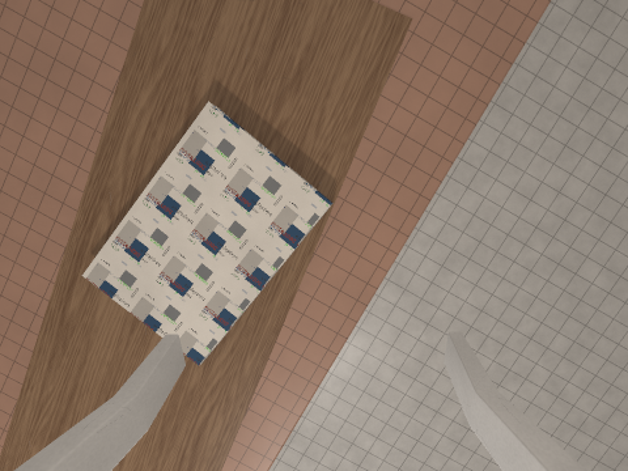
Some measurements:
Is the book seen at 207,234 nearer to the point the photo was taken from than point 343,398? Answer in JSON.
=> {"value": true}
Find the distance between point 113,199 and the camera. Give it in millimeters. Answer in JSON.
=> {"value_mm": 329}
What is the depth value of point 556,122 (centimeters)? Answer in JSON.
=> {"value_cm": 80.6}
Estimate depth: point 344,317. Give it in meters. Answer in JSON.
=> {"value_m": 0.314}
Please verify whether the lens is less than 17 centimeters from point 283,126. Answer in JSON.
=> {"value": false}
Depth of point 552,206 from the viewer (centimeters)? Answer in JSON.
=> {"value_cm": 83.2}
